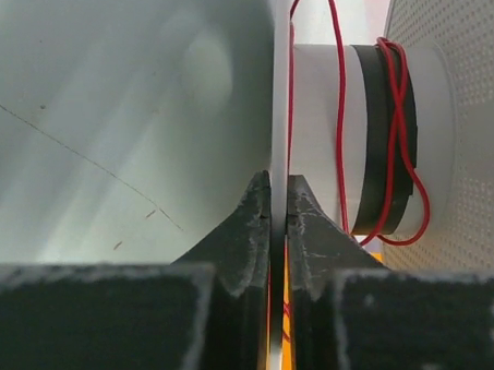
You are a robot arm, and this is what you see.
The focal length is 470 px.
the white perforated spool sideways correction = Right: 5.8 cm.
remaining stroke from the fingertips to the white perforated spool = 4.0 cm.
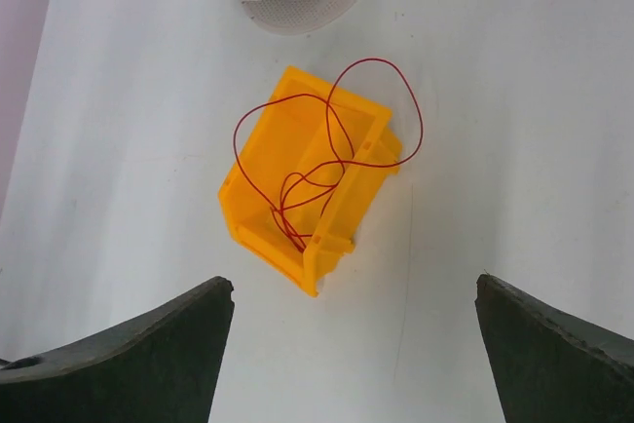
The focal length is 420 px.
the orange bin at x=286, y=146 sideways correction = Left: 6.9 cm.
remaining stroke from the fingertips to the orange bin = 25.8 cm.
